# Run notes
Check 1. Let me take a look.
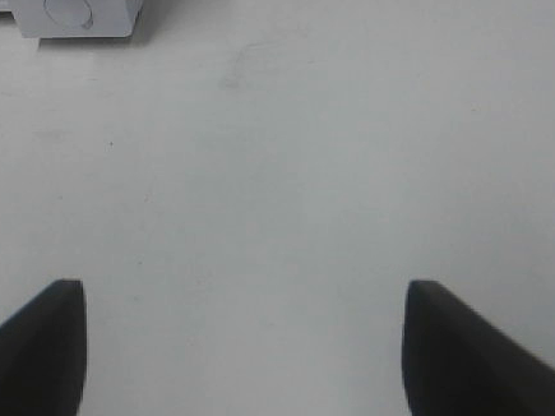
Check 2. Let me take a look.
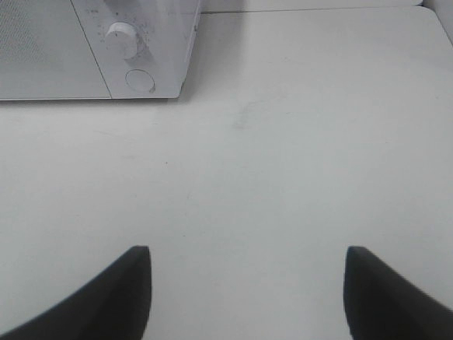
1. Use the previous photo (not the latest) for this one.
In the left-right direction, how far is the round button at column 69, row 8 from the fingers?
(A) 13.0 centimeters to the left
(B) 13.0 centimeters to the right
(A) 13.0 centimeters to the left
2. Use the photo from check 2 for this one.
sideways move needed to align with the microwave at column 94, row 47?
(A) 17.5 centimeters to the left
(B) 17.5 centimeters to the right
(A) 17.5 centimeters to the left
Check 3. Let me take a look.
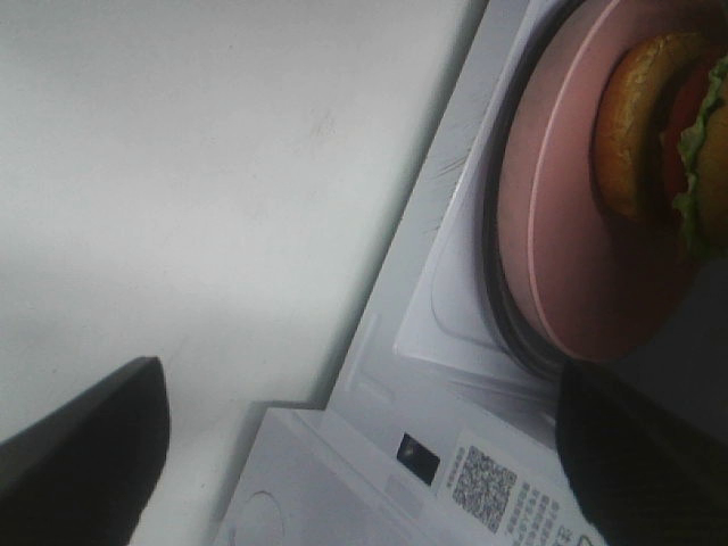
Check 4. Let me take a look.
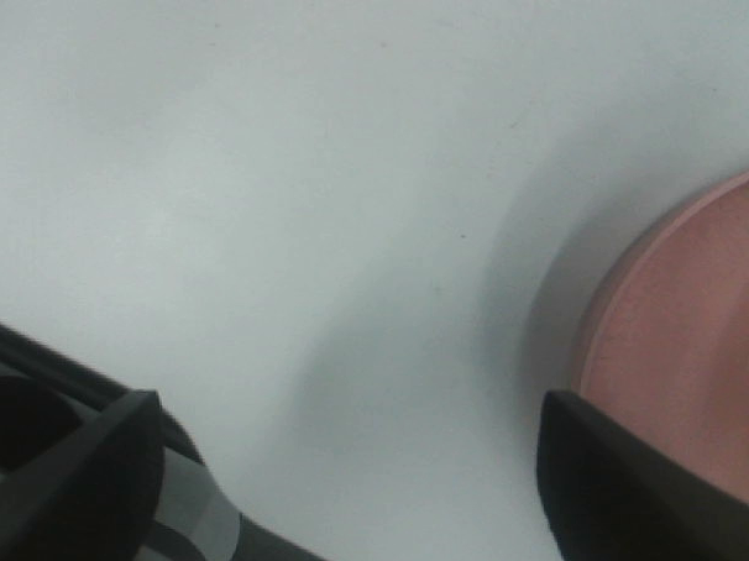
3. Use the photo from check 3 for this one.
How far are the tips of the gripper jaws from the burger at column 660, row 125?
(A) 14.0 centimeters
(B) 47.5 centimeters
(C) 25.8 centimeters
(C) 25.8 centimeters
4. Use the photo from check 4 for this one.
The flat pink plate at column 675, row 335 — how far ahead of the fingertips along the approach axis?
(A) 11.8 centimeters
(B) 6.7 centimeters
(A) 11.8 centimeters
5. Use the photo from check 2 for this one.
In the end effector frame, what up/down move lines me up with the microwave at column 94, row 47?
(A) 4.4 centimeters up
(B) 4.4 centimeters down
(A) 4.4 centimeters up
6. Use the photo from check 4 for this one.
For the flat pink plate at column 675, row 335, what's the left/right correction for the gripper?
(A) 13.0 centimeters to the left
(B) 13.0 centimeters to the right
(B) 13.0 centimeters to the right
